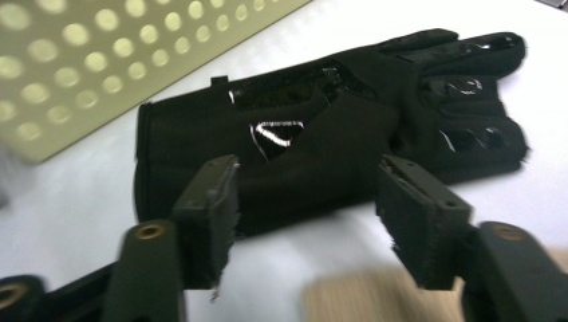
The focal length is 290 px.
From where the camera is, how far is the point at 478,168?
124 mm

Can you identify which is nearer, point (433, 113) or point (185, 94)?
point (433, 113)

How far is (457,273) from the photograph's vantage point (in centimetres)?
7.0

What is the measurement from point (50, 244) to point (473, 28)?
27.7cm

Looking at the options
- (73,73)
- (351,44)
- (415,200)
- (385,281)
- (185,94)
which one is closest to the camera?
(415,200)

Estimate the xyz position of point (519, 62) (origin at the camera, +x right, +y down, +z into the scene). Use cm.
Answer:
(13.3, -5.5, 16.3)

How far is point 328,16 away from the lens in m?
0.213

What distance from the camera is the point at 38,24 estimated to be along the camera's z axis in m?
0.120

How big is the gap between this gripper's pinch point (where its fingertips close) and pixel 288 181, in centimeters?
0.7

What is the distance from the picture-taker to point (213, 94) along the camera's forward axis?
0.541 ft

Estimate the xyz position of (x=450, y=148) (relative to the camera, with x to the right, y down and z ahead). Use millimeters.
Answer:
(70, -5, 122)

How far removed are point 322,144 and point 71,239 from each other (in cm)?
12.5

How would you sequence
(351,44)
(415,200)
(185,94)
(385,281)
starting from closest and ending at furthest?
1. (415,200)
2. (385,281)
3. (185,94)
4. (351,44)

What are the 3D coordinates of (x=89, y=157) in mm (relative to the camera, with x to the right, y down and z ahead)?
(-107, -2, 159)

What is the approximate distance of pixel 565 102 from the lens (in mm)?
159

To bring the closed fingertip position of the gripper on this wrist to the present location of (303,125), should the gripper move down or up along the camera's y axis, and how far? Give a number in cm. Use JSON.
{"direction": "up", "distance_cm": 2.4}

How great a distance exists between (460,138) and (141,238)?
0.126 metres

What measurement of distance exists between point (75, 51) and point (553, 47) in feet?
0.893

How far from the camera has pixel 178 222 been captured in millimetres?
67

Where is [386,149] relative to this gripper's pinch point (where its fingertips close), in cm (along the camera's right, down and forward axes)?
(3.5, -1.1, 1.2)

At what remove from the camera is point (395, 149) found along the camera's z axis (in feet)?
0.416

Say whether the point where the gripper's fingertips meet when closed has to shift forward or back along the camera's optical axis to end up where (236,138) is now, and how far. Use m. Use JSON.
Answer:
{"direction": "forward", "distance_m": 0.028}

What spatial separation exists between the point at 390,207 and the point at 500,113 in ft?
0.313

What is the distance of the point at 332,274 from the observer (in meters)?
0.122

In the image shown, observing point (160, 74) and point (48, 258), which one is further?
point (160, 74)
